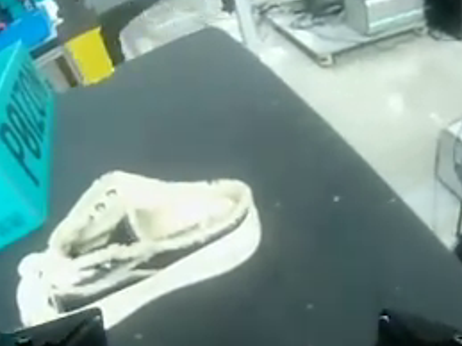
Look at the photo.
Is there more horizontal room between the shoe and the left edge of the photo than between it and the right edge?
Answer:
no
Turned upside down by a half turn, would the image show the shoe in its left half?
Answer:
no
